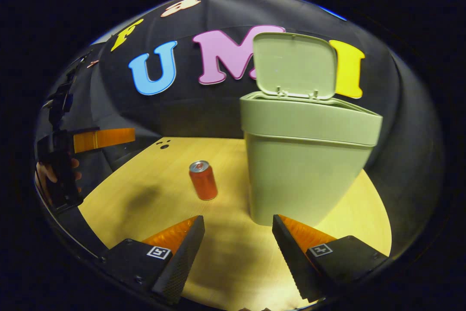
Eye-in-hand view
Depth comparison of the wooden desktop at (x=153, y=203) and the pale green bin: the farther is the wooden desktop.
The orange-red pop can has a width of 0.060 m.
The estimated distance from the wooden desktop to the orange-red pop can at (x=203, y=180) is 0.213 m.
